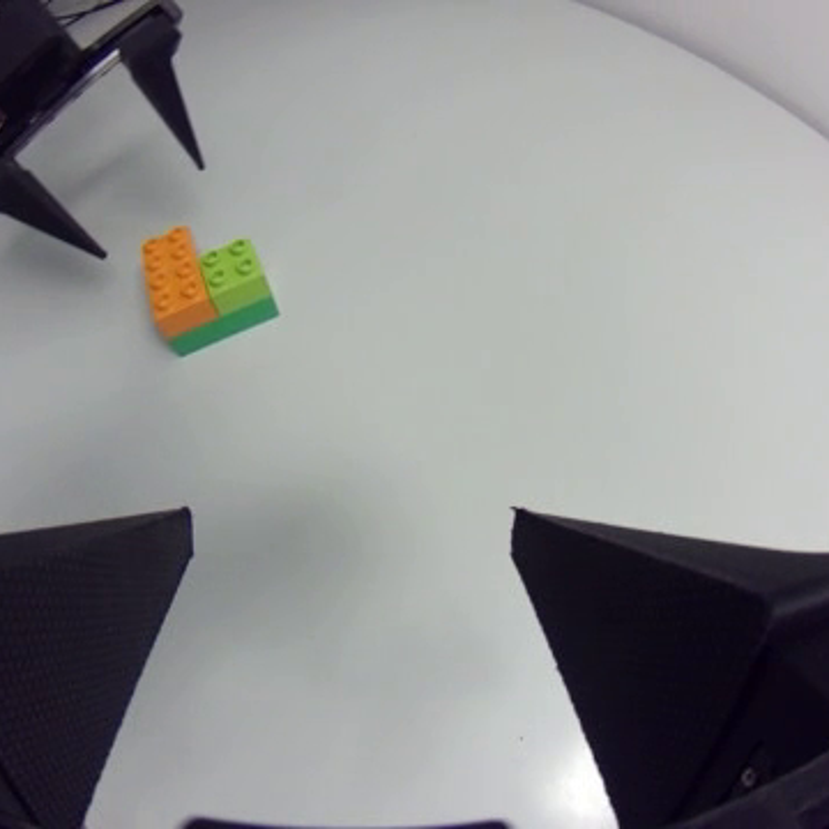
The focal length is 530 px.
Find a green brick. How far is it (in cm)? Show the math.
Position in the image: (233, 275)
Opposite edges: (208, 286), (260, 266)
Apparent size = √((260 − 208)² + (286 − 266)²) = 56 px
True size ≈ 2.9 cm
Distance from the camera = focal length × true size / apparent size = 530 × 2.9 / 56 = 27.4 cm
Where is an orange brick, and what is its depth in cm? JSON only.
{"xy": [183, 309], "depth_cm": 26.3}
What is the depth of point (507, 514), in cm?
23.4
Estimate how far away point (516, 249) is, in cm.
30.7
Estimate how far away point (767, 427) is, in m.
0.236
